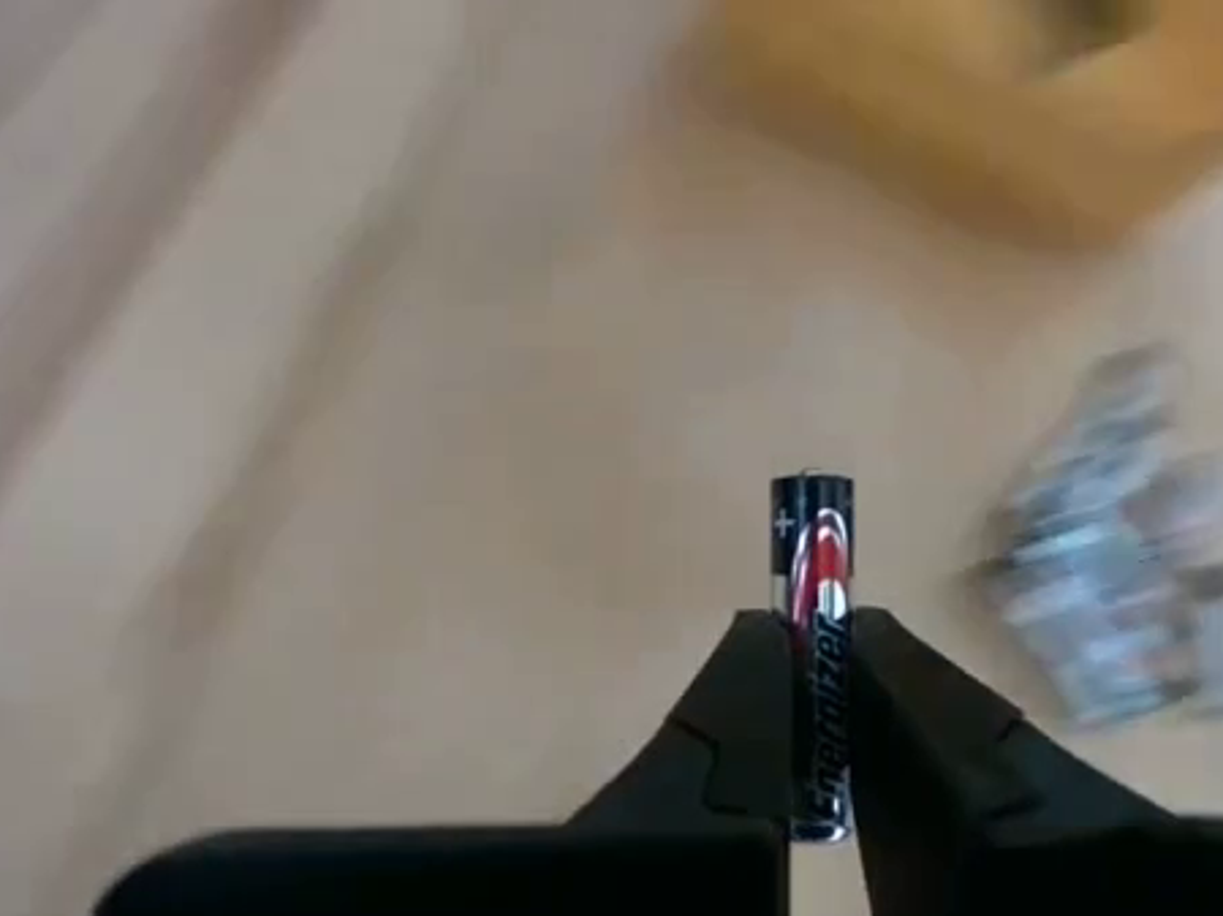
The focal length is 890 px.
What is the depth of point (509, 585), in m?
0.196
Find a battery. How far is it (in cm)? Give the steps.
Position in the image: (813, 493)
Edge pixels: (812, 471), (812, 841)
Apparent span = 841 − 471 = 370 px
True span ≈ 4.1 cm
Distance from the camera = focal length × true span / apparent span = 890 × 4.1 / 370 = 9.9 cm
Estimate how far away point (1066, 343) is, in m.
0.279
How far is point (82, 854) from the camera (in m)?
0.153
